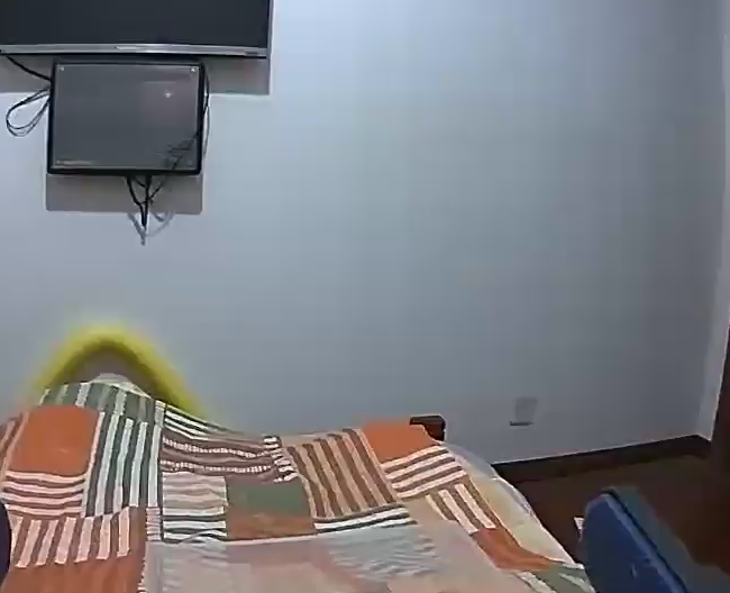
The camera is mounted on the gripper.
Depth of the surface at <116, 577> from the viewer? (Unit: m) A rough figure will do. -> It's roughly 0.6 m from the lens.
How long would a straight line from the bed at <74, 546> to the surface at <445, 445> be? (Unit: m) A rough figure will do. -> Estimated: 0.5 m.
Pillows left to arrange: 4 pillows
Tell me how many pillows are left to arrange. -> 4 pillows
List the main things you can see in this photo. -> A bed with a patchwork cover, two dark screen-like panels on a pale wall, hanging cables, a wall plate and a blue object at the lower right.
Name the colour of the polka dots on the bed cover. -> No polka dots; it has stripes and patches.
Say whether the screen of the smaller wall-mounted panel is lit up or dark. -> It is dark.
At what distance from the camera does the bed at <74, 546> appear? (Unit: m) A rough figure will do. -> Looks like 0.7 m.
